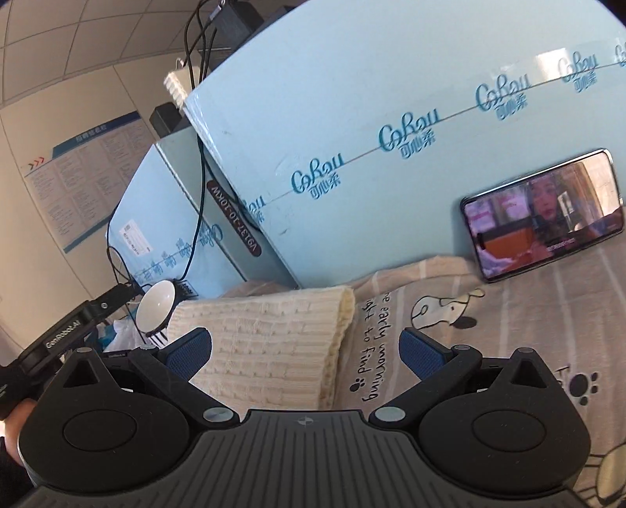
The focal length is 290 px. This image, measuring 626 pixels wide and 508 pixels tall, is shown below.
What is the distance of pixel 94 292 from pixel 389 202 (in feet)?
6.568

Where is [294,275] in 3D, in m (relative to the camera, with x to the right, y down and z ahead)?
(-0.010, 0.015, 0.306)

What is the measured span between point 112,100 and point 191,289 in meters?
2.409

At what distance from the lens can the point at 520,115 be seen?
15.4 centimetres

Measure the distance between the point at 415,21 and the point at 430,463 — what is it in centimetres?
24.3

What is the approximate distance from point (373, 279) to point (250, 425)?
0.222 m

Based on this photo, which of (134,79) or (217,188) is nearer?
(217,188)

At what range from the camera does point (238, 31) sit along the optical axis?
0.795 ft

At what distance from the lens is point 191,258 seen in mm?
379

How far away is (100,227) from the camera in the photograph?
1.677 metres

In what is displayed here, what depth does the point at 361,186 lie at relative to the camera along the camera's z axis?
231 millimetres

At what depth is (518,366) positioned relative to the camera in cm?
6.7

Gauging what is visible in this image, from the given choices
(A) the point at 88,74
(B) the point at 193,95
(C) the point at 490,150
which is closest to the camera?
(C) the point at 490,150

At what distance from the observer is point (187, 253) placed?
1.336ft

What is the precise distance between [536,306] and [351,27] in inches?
9.43

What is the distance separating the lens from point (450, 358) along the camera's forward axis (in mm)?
87

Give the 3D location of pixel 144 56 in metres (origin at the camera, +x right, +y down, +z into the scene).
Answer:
(-1.568, -2.006, 2.021)

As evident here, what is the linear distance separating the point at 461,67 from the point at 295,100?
0.133m

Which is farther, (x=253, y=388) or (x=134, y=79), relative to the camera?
(x=134, y=79)

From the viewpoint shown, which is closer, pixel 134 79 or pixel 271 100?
pixel 271 100

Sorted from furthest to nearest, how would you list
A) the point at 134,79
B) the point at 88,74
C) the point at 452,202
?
the point at 134,79
the point at 88,74
the point at 452,202

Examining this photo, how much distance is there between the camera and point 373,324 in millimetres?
227

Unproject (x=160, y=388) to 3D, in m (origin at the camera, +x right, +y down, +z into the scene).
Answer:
(-0.038, 0.034, 0.065)
